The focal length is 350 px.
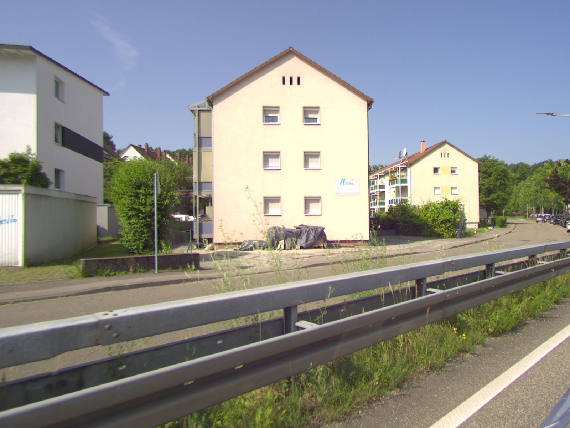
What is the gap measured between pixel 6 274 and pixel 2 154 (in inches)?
546

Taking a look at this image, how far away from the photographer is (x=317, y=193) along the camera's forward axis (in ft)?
69.2

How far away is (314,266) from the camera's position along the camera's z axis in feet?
42.9

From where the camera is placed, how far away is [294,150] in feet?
69.0

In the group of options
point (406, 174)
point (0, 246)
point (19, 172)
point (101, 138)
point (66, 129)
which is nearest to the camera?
point (0, 246)

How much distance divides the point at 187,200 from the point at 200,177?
3678cm

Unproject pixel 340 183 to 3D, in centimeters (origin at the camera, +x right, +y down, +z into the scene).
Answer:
(333, -175, 2110)

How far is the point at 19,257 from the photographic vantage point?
11.1 meters

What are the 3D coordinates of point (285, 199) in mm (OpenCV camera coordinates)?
(62, -835, 20998)

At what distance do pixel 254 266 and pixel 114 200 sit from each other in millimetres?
6738

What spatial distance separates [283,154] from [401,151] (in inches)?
1686

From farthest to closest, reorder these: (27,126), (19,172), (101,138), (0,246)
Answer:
(101,138) → (27,126) → (19,172) → (0,246)

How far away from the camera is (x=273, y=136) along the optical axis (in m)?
21.0

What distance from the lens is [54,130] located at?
23.9 metres

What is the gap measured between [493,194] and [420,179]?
28.7 meters

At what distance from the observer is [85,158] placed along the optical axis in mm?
27675

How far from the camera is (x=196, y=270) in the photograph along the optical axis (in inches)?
464

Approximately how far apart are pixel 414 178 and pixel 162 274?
41.7 metres

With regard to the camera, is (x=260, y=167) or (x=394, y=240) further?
(x=394, y=240)

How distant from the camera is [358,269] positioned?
39.7 ft

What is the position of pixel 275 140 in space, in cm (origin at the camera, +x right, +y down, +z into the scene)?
(-53, -419, 2101)

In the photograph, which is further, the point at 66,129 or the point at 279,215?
the point at 66,129

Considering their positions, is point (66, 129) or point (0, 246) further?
point (66, 129)
